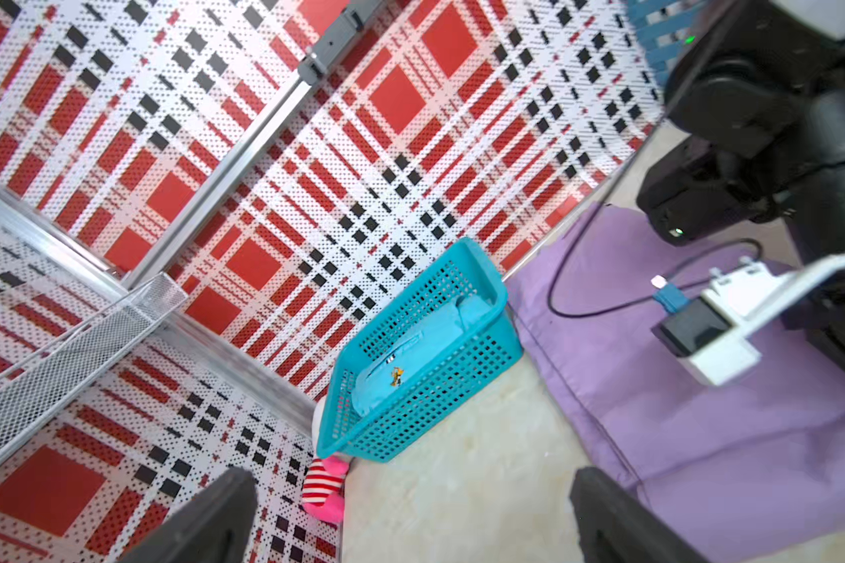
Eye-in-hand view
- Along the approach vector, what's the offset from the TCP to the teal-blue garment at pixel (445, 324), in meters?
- 0.367 meters.
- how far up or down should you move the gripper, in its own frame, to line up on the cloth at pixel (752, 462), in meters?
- Down by 0.115 meters.
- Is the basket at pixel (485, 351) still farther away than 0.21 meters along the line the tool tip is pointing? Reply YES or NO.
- YES.
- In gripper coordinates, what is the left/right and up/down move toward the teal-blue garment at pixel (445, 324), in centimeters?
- Right by 5.6 centimeters / down by 17.2 centimeters.
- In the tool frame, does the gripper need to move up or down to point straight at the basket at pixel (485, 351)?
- Down.
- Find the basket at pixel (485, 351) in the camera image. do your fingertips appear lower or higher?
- Lower.
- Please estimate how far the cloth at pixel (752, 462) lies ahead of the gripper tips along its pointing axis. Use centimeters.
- 9.9 centimeters.
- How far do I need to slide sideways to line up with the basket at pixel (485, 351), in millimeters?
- Right by 102 millimeters.
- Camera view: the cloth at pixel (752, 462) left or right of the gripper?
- Right.
